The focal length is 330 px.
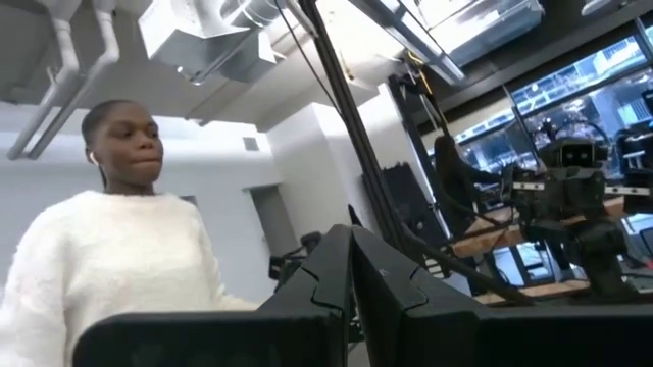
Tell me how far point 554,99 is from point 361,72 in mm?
2210

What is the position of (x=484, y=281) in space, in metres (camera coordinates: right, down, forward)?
(0.341, 0.211, 0.706)

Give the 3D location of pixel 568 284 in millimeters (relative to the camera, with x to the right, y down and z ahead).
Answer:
(537, 223, 723)

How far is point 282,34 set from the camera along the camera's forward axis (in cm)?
313.4

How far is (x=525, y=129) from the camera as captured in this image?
12.822 feet

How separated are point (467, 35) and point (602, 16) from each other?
1350 millimetres

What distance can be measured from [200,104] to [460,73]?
9.908 ft

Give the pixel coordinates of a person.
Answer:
(123, 256)

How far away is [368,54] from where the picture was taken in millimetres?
3677

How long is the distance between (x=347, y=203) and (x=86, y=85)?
2714 millimetres

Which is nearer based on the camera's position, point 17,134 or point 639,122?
point 17,134

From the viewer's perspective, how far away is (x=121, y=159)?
0.83 m

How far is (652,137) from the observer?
10.375 ft

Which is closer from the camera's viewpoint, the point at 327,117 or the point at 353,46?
the point at 353,46

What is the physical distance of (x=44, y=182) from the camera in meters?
2.75

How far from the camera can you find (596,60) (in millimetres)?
3532

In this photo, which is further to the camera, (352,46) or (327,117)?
(327,117)

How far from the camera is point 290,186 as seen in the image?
449.8 centimetres
